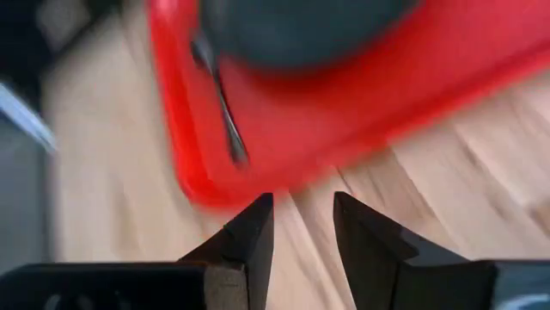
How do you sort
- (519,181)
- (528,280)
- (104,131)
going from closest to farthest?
(528,280) → (519,181) → (104,131)

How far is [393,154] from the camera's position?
211mm

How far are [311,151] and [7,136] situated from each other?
20.98 inches

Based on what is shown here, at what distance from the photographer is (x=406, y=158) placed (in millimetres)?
206

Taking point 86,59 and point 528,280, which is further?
point 86,59

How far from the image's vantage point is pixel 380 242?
0.07 m

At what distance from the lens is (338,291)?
8.04 inches

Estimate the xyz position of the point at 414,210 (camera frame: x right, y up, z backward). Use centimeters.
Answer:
(9.6, -3.8, -19.6)

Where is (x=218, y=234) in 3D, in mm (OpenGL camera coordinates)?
(-15, -20, -71)

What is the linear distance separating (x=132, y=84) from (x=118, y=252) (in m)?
0.21

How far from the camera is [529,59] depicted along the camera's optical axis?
172 mm

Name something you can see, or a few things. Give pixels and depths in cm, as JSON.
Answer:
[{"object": "tray", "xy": [345, 120], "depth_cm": 23.1}, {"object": "plate", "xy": [300, 25], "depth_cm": 26.1}, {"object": "spoon", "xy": [225, 108], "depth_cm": 28.6}]

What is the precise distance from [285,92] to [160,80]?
0.502 feet

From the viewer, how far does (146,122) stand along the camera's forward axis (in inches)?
13.30

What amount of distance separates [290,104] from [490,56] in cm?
15.4

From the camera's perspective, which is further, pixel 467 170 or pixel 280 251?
pixel 280 251

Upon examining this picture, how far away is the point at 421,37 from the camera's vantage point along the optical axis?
222mm

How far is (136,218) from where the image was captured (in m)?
0.31
